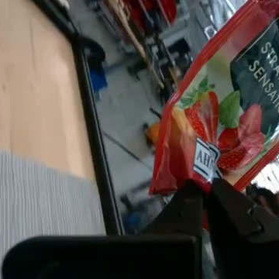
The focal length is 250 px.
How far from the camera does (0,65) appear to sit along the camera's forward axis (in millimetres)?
337

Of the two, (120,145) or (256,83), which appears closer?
(256,83)

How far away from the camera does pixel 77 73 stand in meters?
0.547

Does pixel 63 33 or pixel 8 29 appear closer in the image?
pixel 8 29

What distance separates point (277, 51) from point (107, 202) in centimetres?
34.1

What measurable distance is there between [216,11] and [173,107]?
5.723 meters

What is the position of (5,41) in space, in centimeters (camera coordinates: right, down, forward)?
(-18.0, -13.3, 37.0)

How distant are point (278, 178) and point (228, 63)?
3.876 metres

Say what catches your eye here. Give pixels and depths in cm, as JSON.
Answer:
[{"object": "red strawberry sachet", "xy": [239, 101], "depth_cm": 11.4}]

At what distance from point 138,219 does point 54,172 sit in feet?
5.476

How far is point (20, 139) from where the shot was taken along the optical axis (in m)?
0.312

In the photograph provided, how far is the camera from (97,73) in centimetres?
289.3

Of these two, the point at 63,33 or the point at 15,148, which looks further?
the point at 63,33

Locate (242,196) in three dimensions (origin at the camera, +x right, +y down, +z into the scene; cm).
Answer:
(3.4, 1.9, 7.7)

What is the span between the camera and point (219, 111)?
0.366ft

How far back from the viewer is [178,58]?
16.315 ft

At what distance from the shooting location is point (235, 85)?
4.43 inches

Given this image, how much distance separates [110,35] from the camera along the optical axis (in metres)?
3.931
